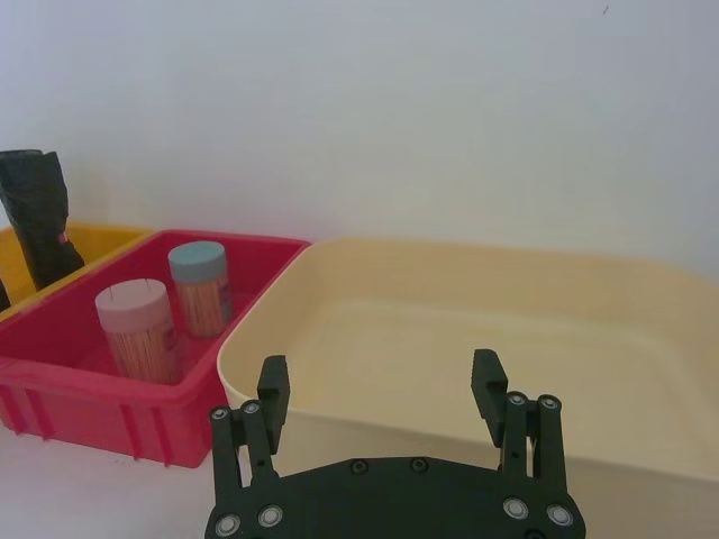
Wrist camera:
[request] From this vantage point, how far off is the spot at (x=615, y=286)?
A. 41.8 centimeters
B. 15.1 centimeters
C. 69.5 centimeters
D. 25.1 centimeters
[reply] A
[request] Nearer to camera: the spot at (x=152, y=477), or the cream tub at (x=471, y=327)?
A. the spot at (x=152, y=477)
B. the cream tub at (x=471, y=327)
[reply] A
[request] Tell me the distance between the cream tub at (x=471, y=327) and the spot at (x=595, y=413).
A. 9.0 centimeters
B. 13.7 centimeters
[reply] B
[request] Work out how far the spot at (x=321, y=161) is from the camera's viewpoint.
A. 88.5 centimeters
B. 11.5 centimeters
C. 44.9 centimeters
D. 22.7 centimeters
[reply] C
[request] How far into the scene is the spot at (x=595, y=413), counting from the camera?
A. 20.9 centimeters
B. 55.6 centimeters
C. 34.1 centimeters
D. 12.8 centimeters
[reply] C
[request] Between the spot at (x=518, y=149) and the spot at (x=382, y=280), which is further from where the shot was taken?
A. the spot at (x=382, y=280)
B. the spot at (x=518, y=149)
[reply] A
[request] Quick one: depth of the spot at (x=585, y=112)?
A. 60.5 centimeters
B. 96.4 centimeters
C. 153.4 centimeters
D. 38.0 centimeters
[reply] D
